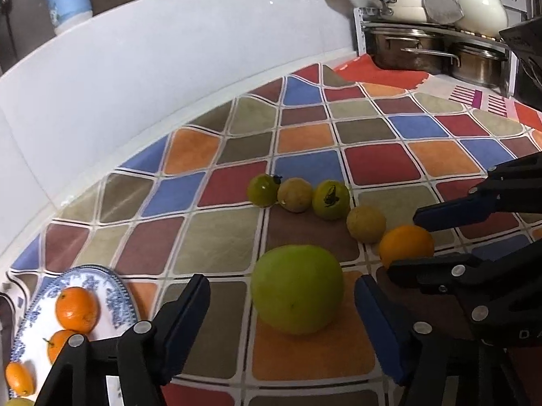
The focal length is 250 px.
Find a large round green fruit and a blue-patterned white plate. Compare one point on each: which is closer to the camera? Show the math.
Large round green fruit: pixel (296, 282), depth ≈ 11.1 cm
Blue-patterned white plate: pixel (117, 325), depth ≈ 14.1 cm
Comparison: 11.1 < 14.1
Closer to the camera: large round green fruit
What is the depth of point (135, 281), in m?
0.180
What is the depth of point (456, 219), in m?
0.132
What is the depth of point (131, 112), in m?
0.268
